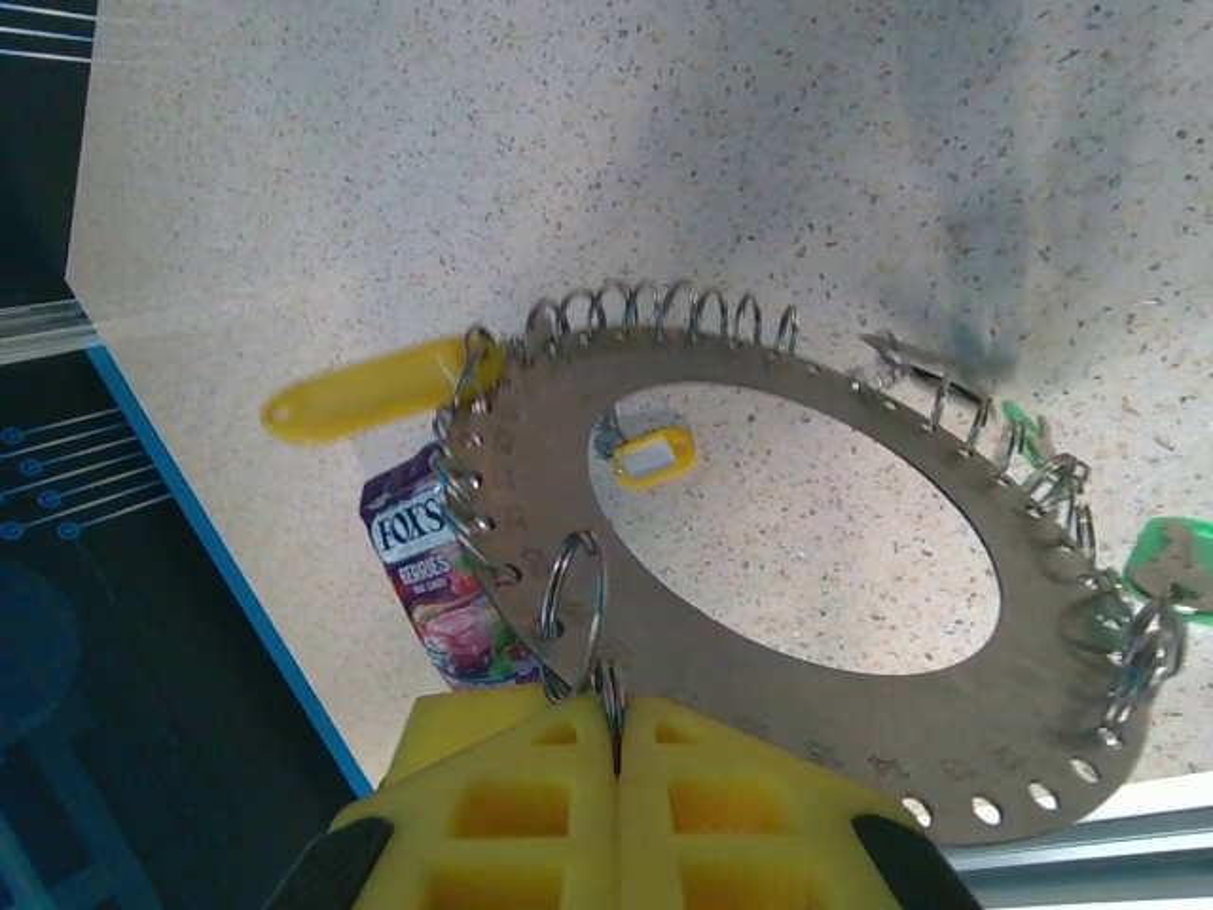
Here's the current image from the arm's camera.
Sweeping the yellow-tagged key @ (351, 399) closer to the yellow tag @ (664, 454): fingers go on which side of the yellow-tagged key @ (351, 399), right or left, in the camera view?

left

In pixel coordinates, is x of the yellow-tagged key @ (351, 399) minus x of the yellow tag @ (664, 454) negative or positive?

negative

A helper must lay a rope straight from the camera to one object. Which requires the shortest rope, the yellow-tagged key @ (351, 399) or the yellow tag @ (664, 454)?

the yellow-tagged key

